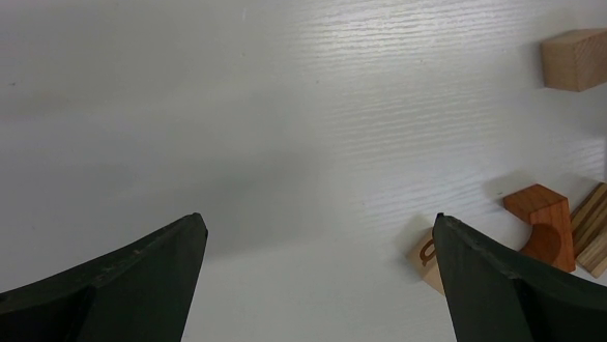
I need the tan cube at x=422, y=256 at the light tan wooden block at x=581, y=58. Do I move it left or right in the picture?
right
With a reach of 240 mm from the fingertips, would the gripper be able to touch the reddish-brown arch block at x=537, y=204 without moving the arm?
Yes
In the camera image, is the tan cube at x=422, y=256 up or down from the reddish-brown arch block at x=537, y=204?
down
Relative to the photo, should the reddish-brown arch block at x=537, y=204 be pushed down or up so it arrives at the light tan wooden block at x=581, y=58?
up
